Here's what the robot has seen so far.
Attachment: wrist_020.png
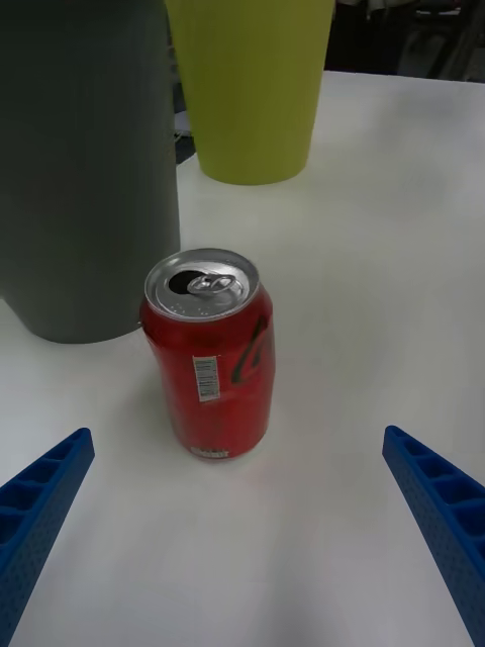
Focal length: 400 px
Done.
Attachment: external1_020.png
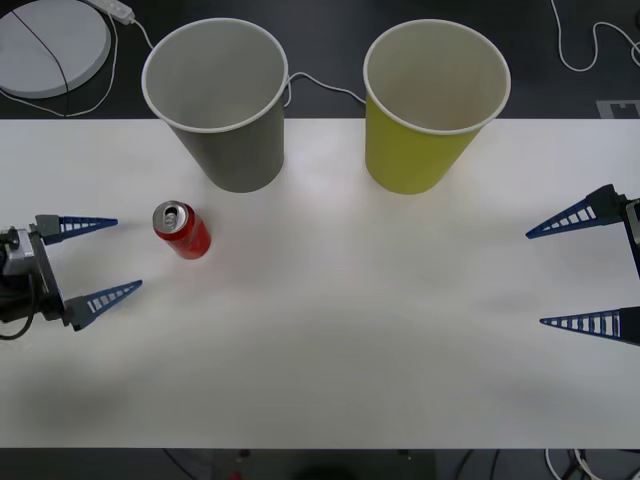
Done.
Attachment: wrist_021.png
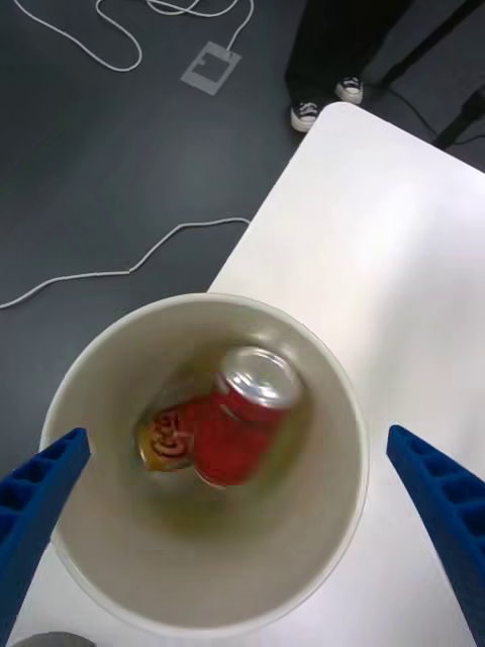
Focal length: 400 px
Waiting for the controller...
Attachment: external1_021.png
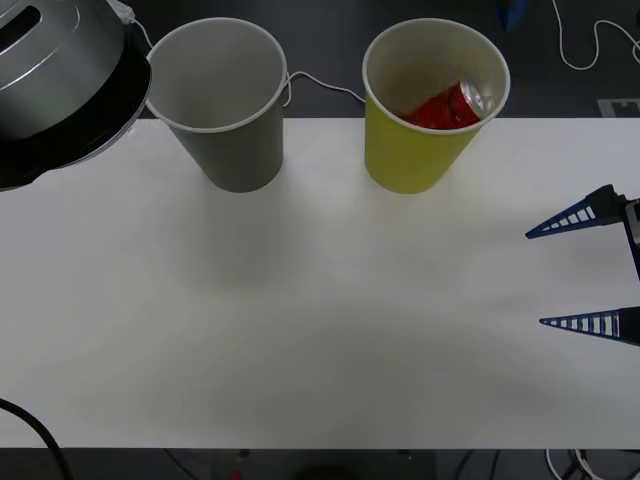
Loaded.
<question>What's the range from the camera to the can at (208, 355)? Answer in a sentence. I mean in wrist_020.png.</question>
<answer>From where the picture was taken, the can at (208, 355) is about 17.7cm away.</answer>
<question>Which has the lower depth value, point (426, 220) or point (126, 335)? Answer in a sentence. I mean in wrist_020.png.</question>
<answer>When point (426, 220) and point (126, 335) are compared by distance to the camera, the closer is point (126, 335).</answer>
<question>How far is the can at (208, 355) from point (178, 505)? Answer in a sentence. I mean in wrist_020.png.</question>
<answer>In the real scene, the can at (208, 355) and point (178, 505) are separated by 11.5cm, point to point.</answer>
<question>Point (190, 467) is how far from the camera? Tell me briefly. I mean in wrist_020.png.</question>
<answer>The scene depth at point (190, 467) is 25.4cm.</answer>
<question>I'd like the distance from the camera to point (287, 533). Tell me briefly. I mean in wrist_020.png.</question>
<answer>Point (287, 533) is at a depth of 22.5cm.</answer>
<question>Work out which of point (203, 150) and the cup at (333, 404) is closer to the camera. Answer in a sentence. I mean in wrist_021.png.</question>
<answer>The nearer to the camera, of point (203, 150) and the cup at (333, 404), is the cup at (333, 404).</answer>
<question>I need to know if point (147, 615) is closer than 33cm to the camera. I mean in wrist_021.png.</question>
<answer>Yes.</answer>
